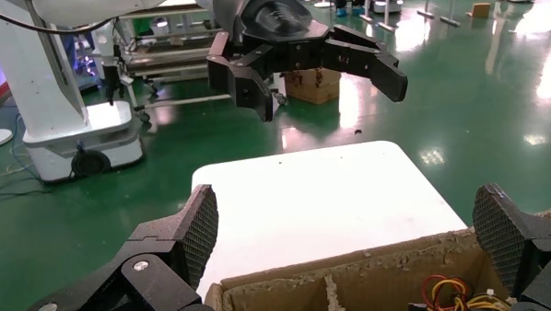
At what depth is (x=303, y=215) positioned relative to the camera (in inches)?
35.78

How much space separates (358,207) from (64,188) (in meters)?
2.052

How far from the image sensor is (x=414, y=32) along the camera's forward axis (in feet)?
15.373

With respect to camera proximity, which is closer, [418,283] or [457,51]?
[418,283]

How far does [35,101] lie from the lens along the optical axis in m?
2.188

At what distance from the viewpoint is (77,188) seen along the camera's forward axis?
7.901 feet

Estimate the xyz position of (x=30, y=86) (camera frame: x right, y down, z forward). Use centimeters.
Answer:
(-121.0, -34.3, 214.5)

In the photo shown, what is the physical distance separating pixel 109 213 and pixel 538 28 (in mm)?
4949

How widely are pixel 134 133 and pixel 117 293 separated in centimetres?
253.1

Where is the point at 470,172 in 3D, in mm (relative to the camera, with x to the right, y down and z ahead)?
(1108, 95, 2179)

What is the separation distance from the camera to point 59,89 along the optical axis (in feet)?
7.143

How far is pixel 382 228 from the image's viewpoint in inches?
33.07

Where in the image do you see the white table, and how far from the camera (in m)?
(322, 193), 0.977 m

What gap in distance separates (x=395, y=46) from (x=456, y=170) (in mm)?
2430

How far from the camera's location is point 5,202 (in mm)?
2339

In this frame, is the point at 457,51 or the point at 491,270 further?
the point at 457,51

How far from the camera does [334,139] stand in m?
2.639

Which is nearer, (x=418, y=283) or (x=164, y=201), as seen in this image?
(x=418, y=283)
